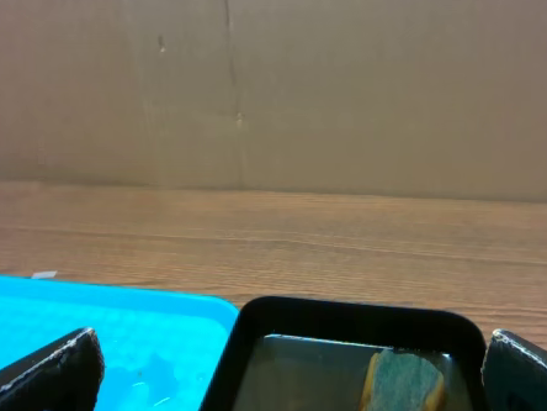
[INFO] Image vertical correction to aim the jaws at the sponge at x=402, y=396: down
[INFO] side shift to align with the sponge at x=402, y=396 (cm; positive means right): 7.4
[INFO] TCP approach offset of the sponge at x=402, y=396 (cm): 11.8
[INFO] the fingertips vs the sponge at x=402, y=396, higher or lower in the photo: higher
